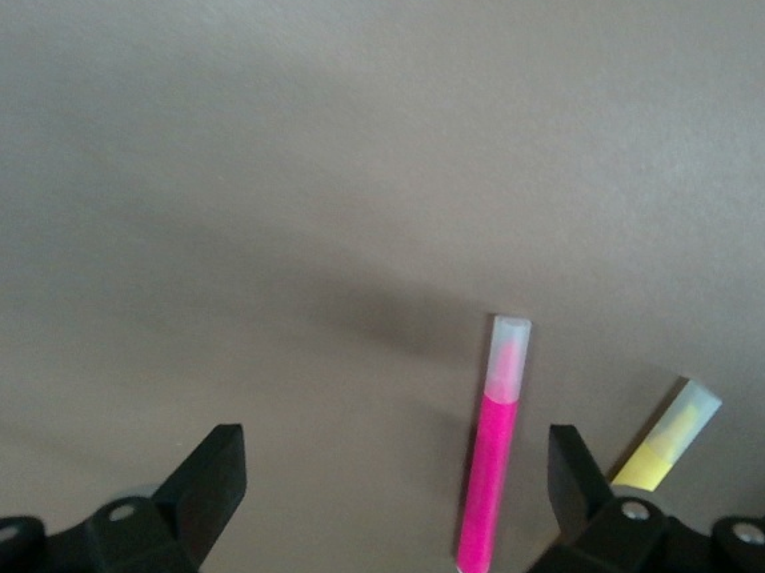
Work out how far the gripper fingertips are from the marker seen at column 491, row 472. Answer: 3.4 inches
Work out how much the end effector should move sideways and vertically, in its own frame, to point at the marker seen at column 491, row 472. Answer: 1.5 inches to the right, 1.5 inches down
